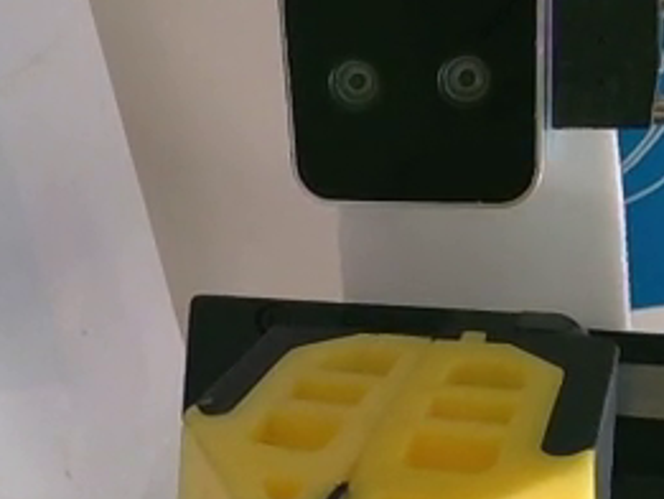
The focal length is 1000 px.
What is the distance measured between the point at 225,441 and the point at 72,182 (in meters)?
0.467

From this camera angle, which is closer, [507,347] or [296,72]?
[507,347]

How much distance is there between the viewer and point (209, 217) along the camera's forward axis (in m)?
0.695

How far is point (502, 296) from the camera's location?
7.19 inches

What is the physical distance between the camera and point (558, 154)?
0.173m

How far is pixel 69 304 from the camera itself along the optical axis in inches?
21.13

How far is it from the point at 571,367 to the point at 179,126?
0.566m

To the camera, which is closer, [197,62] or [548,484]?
[548,484]

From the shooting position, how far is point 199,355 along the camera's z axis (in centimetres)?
18.0

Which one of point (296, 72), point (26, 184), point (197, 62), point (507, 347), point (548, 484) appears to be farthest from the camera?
point (197, 62)

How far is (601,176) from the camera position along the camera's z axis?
0.173 m

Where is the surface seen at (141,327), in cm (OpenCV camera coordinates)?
(-12.0, 4.8, 61.6)

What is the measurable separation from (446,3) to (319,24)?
2.1cm

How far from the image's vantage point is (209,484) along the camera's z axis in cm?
11.3

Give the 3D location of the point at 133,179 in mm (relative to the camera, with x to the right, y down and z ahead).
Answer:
(-129, -45, 642)

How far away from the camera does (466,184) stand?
17.1cm

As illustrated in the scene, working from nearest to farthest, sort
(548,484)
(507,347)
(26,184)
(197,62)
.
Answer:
(548,484), (507,347), (26,184), (197,62)

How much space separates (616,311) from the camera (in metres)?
0.181

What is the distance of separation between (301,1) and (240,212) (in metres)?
0.527

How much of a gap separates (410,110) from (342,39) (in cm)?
1.6

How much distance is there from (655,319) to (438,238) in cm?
51.7

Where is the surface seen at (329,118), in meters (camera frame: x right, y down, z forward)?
(-0.001, -0.022, 0.173)
